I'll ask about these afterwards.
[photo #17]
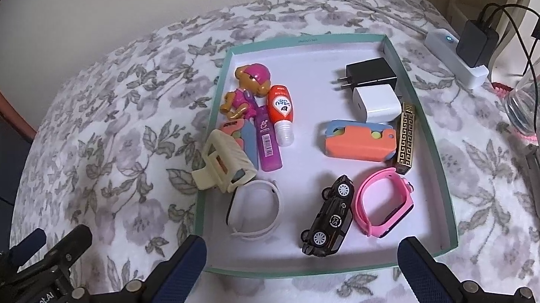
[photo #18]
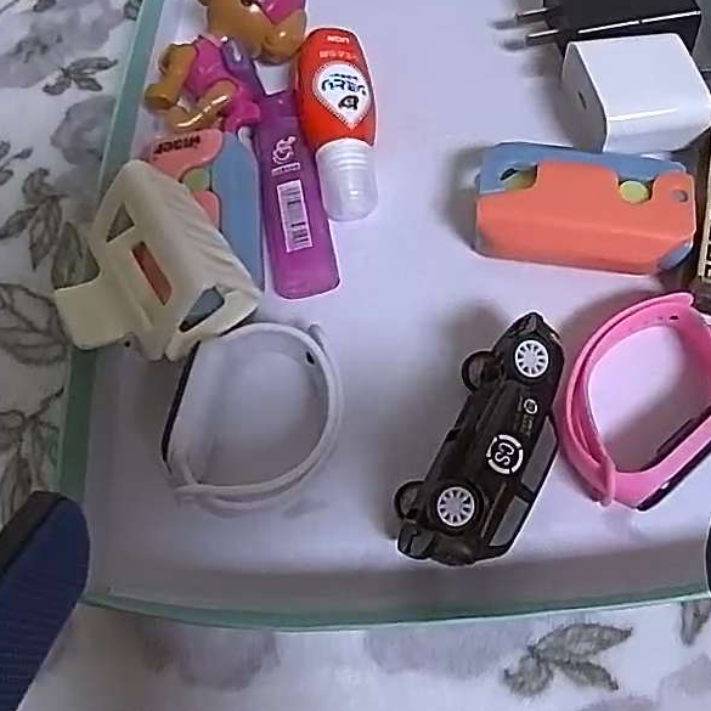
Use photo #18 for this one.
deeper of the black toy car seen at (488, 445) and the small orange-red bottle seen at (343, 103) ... the small orange-red bottle
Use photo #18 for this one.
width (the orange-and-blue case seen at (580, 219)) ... 4 cm
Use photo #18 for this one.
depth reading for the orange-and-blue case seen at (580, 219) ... 22 cm
